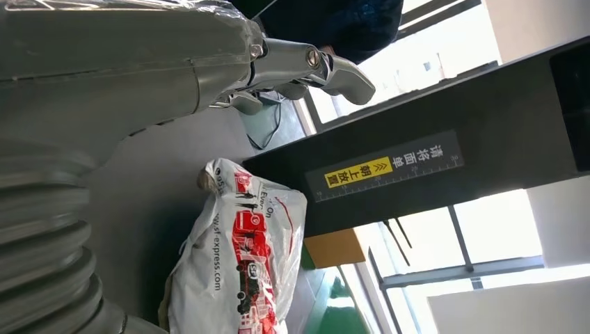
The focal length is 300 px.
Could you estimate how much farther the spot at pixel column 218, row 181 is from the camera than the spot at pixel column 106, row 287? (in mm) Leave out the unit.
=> 51
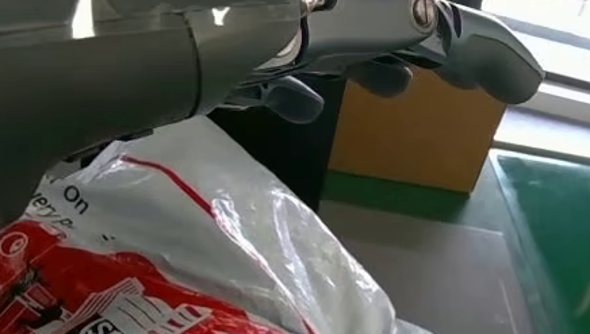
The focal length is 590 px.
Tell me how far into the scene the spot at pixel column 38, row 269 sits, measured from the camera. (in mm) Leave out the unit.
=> 195
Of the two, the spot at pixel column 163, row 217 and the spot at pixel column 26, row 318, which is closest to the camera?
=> spot at pixel column 26, row 318
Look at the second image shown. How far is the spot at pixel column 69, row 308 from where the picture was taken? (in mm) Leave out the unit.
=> 186
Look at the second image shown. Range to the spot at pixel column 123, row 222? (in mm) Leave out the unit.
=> 222
